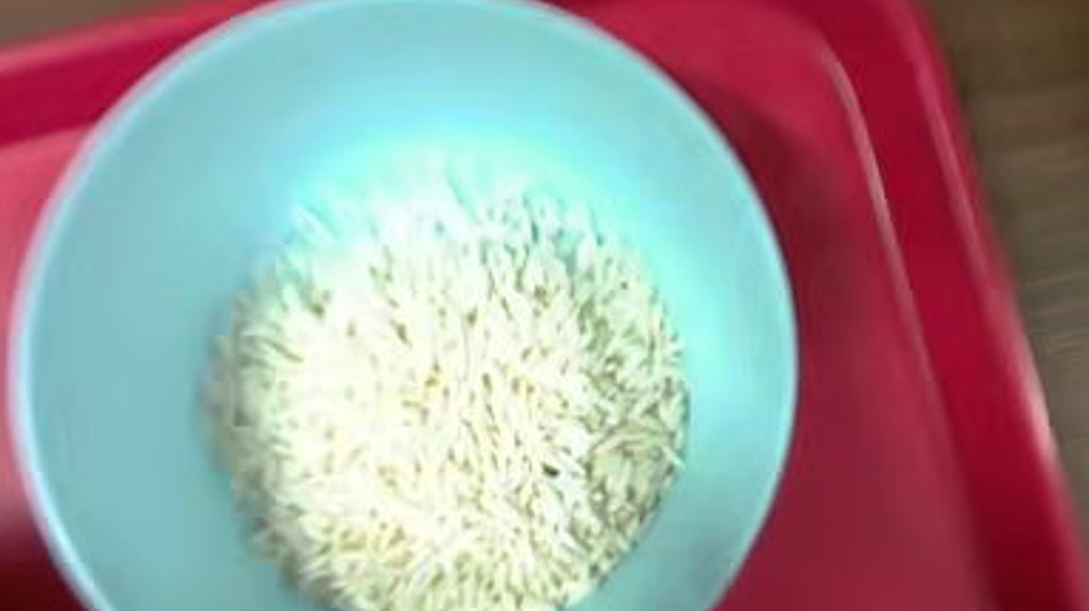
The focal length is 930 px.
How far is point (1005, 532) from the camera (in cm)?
19.0
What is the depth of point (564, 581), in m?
0.168
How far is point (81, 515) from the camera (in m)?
0.142
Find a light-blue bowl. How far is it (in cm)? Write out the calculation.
Location: (365, 78)
Edge pixels: (36, 242), (774, 484)
Size in the image = √((774 − 36)² + (484 − 242)²) = 777 px
Real size ≈ 11.9 cm
Depth = focal length × real size ÷ size in the image = 930 × 11.9 ÷ 777 = 14.2 cm
